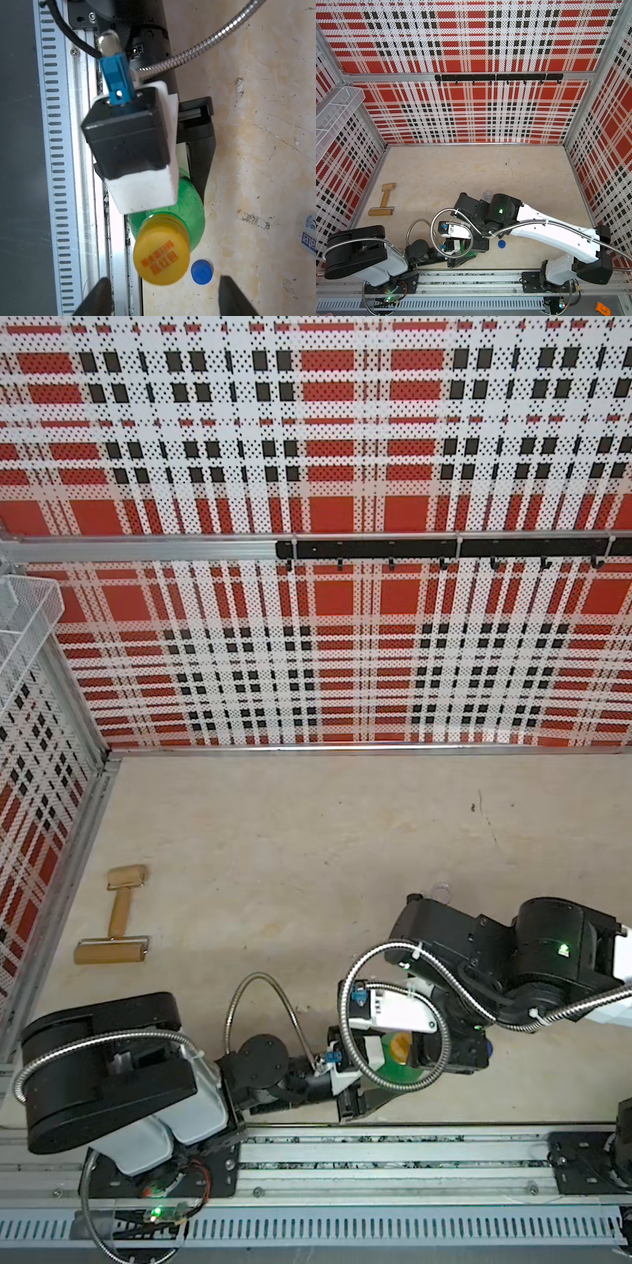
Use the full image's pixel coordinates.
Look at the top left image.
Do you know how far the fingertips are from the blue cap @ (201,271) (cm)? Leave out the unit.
25.6
